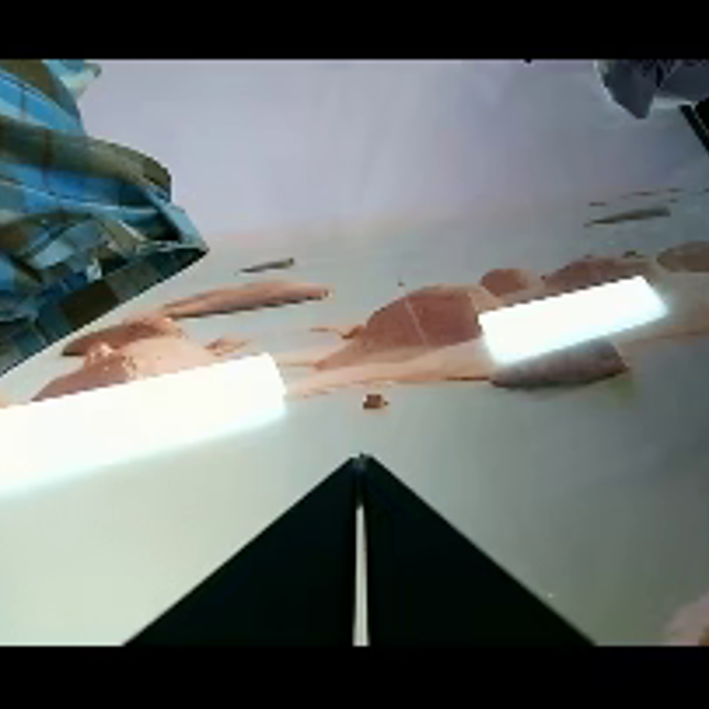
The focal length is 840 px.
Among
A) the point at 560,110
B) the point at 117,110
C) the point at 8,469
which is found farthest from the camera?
the point at 560,110

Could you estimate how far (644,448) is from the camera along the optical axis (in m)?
0.854

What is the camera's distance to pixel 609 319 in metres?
0.930

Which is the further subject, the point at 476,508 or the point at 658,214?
the point at 658,214

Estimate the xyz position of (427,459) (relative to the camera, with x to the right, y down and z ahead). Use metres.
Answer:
(0.064, 0.092, 0.736)

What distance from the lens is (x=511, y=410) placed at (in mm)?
805

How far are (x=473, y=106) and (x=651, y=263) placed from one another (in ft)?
0.943

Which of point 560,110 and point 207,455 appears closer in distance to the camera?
point 207,455

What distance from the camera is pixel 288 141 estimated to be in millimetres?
872

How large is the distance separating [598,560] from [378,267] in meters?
0.345

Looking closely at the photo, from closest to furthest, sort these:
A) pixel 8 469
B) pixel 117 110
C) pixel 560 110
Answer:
pixel 8 469 < pixel 117 110 < pixel 560 110

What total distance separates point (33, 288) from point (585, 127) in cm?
78.9

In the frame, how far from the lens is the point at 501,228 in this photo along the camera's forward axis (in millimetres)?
939

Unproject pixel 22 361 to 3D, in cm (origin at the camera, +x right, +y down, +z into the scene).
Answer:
(-23.7, 0.5, 59.4)

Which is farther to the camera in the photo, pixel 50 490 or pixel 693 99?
pixel 693 99

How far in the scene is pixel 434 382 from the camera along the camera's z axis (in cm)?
78.3

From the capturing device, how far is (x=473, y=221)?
926 millimetres

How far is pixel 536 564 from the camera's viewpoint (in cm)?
72.8

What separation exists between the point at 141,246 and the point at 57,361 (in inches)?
4.71

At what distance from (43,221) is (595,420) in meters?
0.560

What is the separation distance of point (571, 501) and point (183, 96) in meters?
0.549

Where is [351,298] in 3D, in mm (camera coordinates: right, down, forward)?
(-3, -53, 798)

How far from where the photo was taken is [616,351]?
35.78 inches
